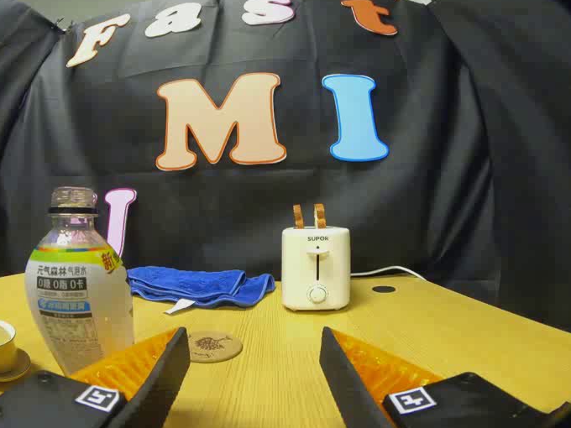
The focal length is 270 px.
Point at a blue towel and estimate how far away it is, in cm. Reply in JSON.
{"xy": [164, 284], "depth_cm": 58.4}
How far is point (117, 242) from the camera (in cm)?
75.9
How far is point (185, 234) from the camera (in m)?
0.758
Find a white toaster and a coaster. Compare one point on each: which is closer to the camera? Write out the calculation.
White toaster: at (313, 246), depth ≈ 45.5 cm
Coaster: at (216, 347), depth ≈ 33.3 cm
Comparison: 33.3 < 45.5
Closer to the camera: coaster
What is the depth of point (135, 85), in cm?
74.7
